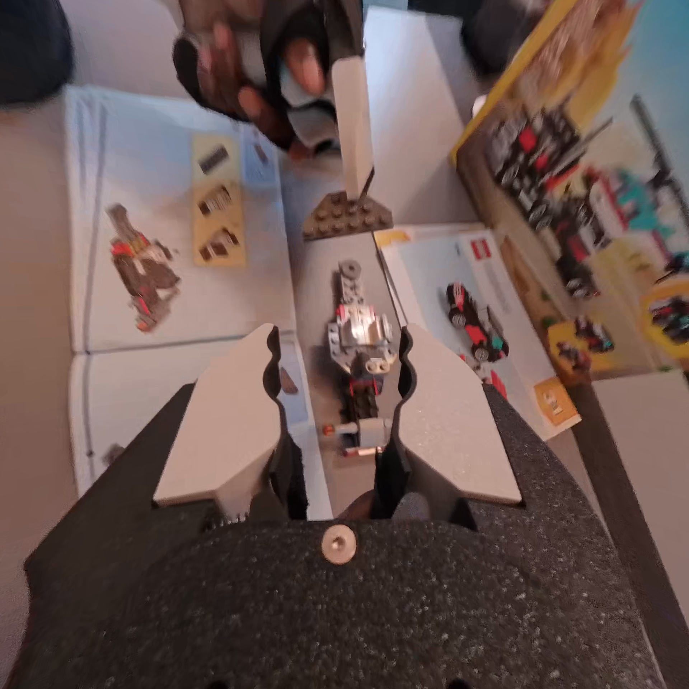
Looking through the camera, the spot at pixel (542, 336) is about 10.5 inches away.
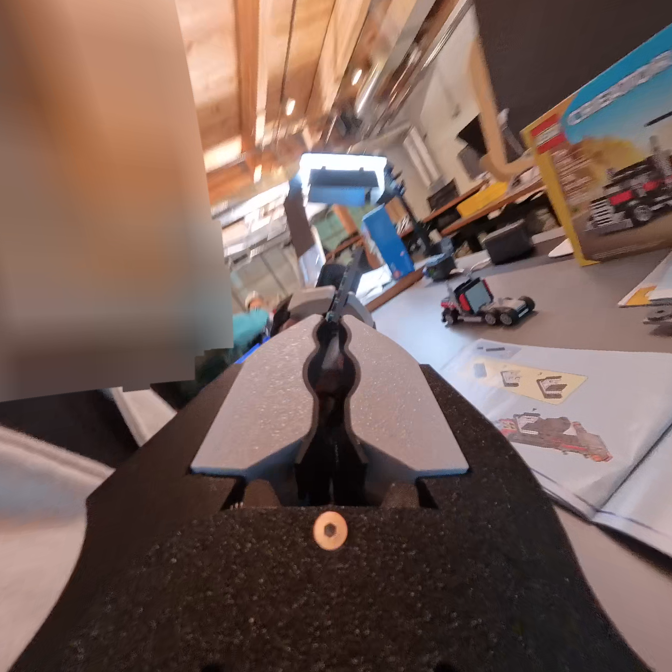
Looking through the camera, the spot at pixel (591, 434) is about 6.7 inches away.
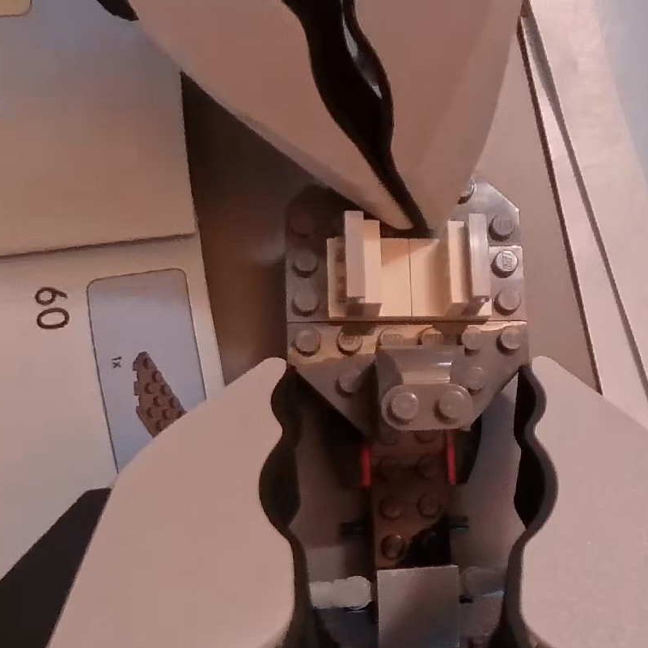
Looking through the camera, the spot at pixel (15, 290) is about 5.9 inches away.
